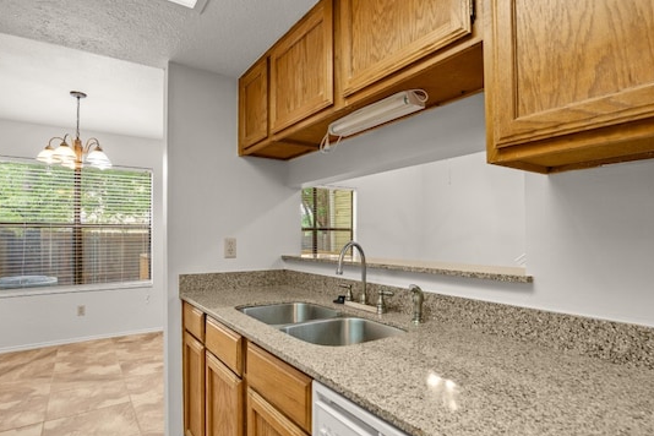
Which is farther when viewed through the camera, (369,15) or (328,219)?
(328,219)

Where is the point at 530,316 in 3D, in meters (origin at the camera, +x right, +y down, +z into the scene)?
(0.65, 0.32, 1.20)

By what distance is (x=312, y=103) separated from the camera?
166cm

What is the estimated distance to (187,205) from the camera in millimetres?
2231

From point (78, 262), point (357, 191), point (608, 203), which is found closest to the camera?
point (608, 203)

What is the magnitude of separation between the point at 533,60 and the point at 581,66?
109mm

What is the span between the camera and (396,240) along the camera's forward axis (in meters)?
5.62

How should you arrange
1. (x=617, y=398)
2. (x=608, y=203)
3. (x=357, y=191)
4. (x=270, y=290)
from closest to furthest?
(x=617, y=398) → (x=608, y=203) → (x=270, y=290) → (x=357, y=191)

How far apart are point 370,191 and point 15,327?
14.6 ft

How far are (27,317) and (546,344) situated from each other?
4.76m

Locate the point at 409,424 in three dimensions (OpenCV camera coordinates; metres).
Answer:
(0.15, 0.39, 0.70)

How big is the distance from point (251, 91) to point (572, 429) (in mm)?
2145

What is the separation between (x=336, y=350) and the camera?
44.1 inches

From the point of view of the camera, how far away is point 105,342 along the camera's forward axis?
4198 millimetres

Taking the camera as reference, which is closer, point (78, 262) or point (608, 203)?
point (608, 203)

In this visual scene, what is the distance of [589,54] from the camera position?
780 millimetres

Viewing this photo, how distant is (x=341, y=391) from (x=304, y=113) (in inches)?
48.0

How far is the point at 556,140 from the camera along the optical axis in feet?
2.78

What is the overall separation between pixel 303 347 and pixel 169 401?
1.39 meters

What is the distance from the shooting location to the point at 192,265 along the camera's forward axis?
2.23 m

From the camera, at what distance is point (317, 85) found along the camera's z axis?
5.36 feet

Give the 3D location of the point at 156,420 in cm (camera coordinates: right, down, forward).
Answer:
(-113, 134, 244)

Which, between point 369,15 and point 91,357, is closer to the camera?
point 369,15
